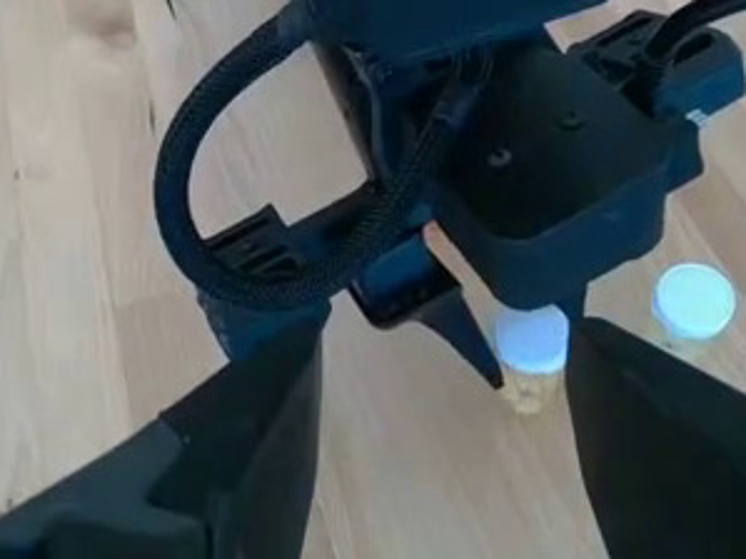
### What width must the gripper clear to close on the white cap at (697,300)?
2.7 cm wide.

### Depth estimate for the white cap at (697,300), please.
Approximately 28.2 cm.

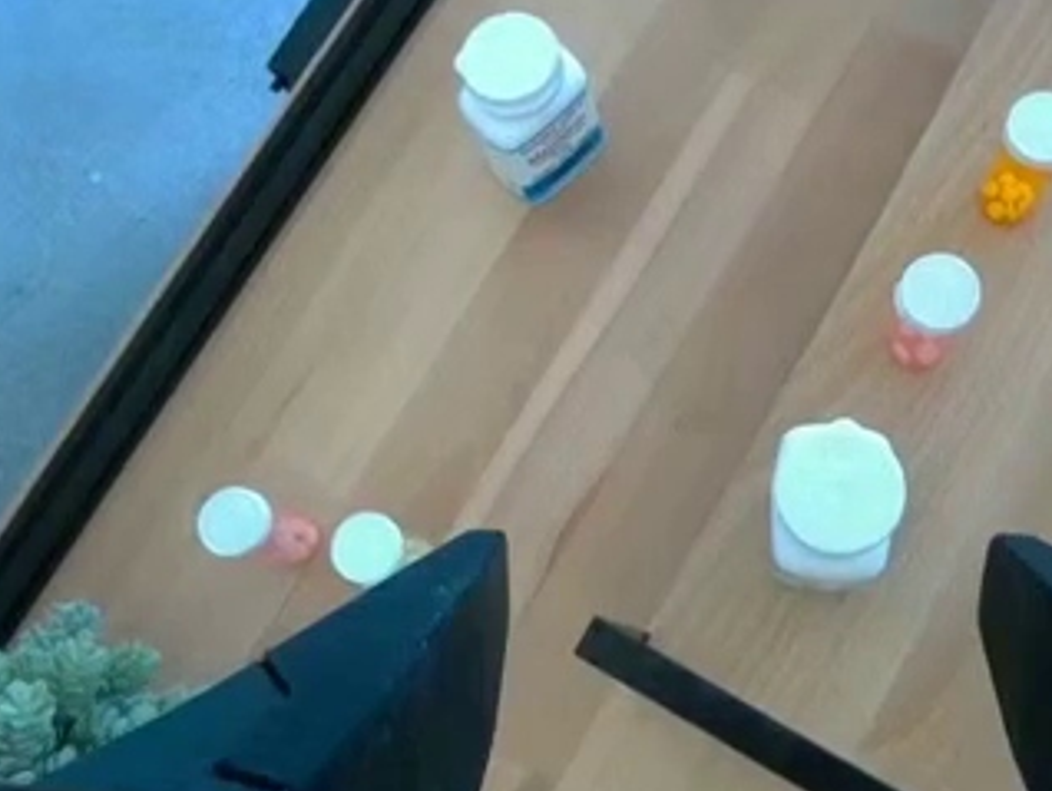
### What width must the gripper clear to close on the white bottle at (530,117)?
5.0 cm wide.

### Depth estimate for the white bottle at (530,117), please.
Approximately 43.2 cm.

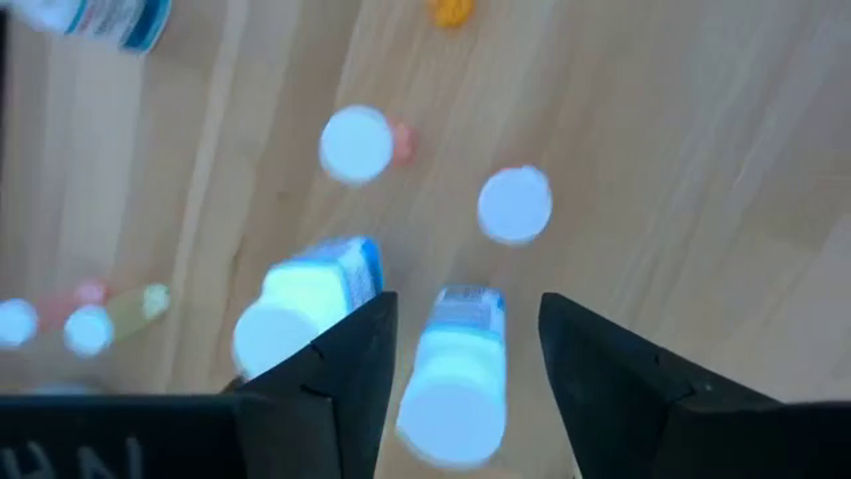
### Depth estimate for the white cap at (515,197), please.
Approximately 16.0 cm.

